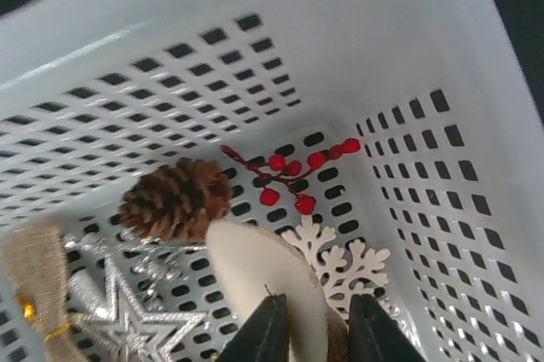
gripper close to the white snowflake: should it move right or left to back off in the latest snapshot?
left

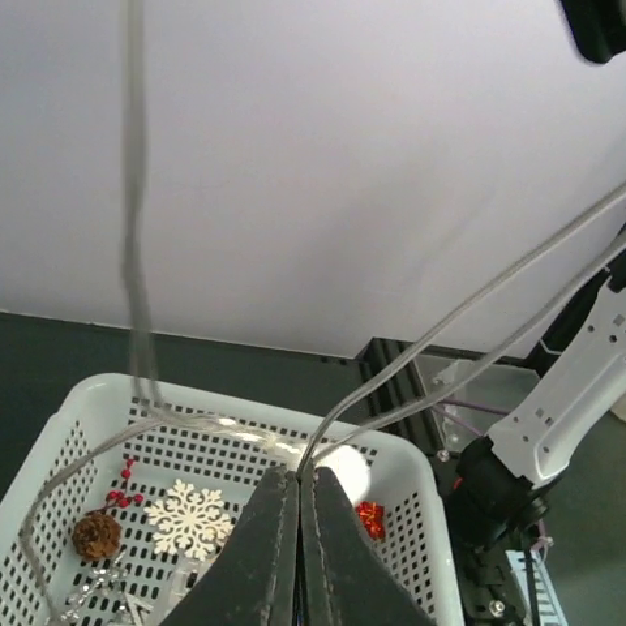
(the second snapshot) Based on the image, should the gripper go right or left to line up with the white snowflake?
left

